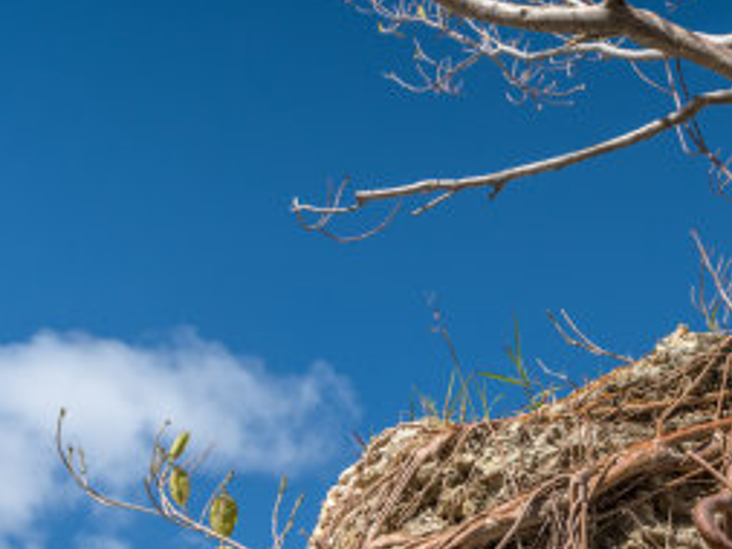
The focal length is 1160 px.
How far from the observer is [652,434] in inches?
118

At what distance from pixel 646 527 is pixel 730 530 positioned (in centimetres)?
21

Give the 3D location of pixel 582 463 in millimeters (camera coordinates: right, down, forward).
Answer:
(544, 475, 2913)

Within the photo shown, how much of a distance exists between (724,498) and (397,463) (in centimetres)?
98

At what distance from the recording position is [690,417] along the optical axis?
302 cm

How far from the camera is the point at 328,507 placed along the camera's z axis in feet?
11.4

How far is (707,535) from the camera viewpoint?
2.51 meters

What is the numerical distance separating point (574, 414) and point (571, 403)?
10cm

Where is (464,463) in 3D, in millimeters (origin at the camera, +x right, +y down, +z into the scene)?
(264, 498, 3113)

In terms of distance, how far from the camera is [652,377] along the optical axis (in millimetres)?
3118

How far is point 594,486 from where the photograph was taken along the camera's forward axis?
8.98 ft

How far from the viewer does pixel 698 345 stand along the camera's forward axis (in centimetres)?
314

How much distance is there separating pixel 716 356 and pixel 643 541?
0.62m

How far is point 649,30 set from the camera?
455cm

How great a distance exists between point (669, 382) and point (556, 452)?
0.38m

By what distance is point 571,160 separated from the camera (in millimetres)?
5961

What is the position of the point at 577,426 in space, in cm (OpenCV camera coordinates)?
(55, 40, 302)

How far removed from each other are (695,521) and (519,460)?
57 centimetres
